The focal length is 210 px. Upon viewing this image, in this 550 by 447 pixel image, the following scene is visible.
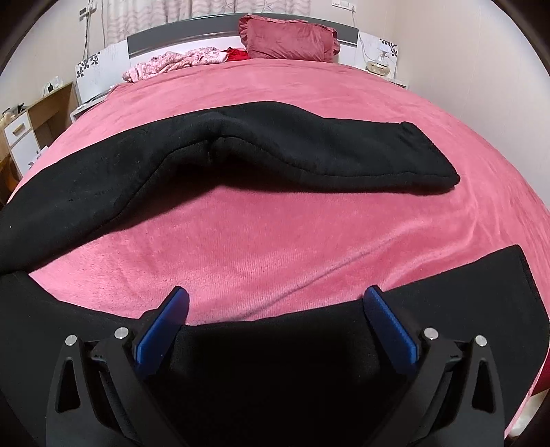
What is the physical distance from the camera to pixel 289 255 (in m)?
0.108

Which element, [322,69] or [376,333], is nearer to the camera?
[376,333]

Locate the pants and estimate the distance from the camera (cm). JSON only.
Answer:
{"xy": [275, 148], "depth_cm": 12.1}

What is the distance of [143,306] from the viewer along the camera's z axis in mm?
84

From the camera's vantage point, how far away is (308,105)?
0.896 feet

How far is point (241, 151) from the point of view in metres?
0.116

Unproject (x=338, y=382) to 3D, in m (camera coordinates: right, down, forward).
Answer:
(0.026, 0.061, 0.064)

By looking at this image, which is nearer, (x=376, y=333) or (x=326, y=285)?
(x=376, y=333)

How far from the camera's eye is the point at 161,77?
0.637 meters

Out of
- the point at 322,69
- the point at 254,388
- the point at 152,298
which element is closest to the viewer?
the point at 254,388

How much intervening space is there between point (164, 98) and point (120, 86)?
0.959 metres

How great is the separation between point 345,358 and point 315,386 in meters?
0.017

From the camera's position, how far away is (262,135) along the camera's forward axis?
119 millimetres

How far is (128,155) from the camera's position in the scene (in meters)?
0.118

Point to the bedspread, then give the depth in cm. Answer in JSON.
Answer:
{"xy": [275, 241], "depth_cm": 11.4}

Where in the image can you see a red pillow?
(289, 38)

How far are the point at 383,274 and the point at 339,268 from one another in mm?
27

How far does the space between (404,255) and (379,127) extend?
0.159 m

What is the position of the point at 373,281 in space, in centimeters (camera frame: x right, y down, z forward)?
(5.2, 2.8, 9.9)

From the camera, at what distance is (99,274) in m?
0.091
